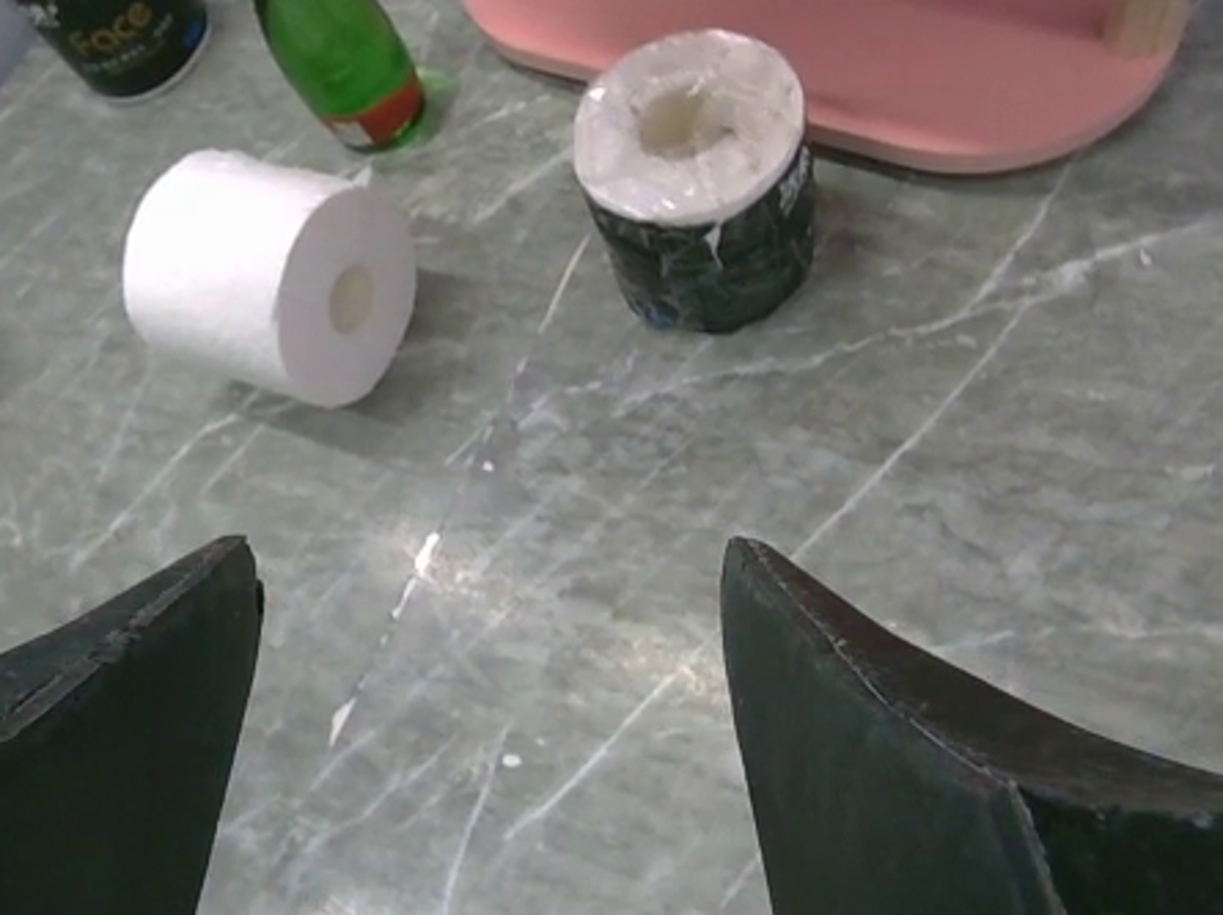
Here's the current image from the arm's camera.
Which way should the white roll seen at (270, 278) slide to get farther from the centre of the photo, right or left?
(a) right
(b) left
b
In a left-to-right scan of the image, is the white roll seen at (270, 278) met after or before the midpoint?
(a) before
(b) after
a
To reach the green bottle seen at (311, 15) starting at the dark-banded roll seen at (696, 177), which would be the wrong way to move in the image, left or right?
(a) left
(b) right
b
Moving a pointer leftward across the image, is the green bottle seen at (311, 15) reached after the dark-banded roll seen at (696, 177)?
(a) yes
(b) no
a
